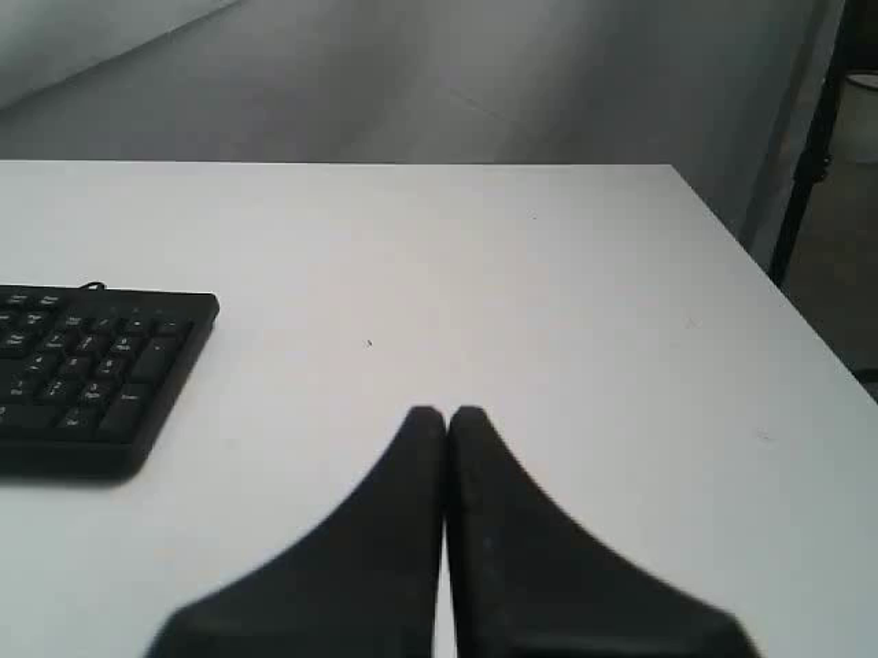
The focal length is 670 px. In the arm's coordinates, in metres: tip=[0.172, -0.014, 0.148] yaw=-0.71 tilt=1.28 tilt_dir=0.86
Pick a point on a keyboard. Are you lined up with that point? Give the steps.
Keyboard: at (96, 362)
Going straight down, the gripper lands: below the picture
Offset right in the picture ≈ -0.168 m
Offset up in the picture ≈ 0.182 m
Picture right, in the arm's axes = (cos(yaw), sin(yaw)) = (cos(-0.71), sin(-0.71)) = (0.758, -0.652)
Picture up, in the arm's axes = (-sin(yaw), cos(yaw)) = (0.652, 0.758)
Move = offset right · picture right + offset up · picture up = -0.168 · (0.758, -0.652) + 0.182 · (0.652, 0.758) = (-0.009, 0.247) m
New position = tip + move = (0.172, -0.014) + (-0.009, 0.247) = (0.163, 0.233) m
Distance to move = √((-0.009)² + 0.247²) = 0.247 m
Lined up (within 0.02 m)? 0.247 ≥ 0.02, so no
